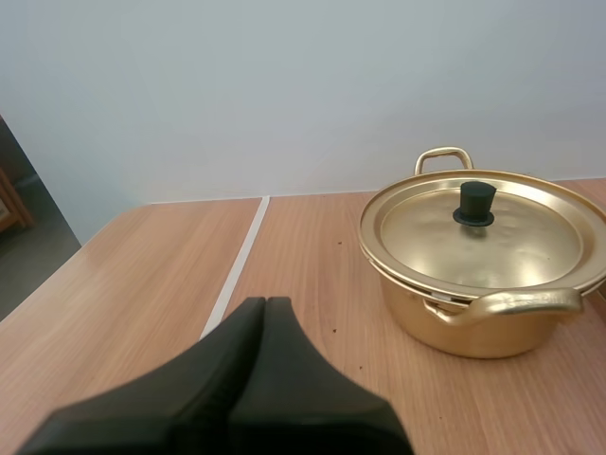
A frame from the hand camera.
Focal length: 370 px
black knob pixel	(473, 203)
